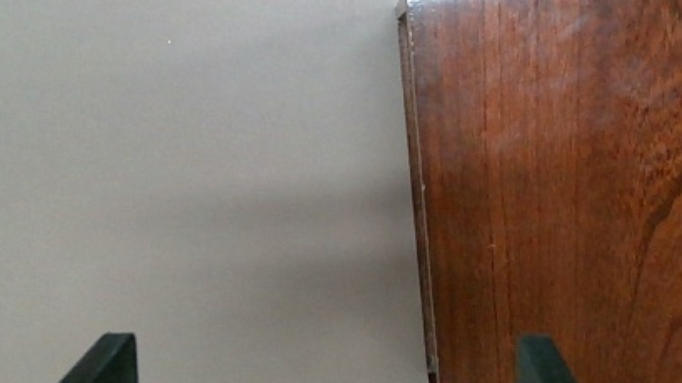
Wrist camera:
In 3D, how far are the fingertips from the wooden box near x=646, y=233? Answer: 10.7in.
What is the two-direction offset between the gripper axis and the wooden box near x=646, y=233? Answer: Right 6.8in, down 1.2in.
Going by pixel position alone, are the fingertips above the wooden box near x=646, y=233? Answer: No.
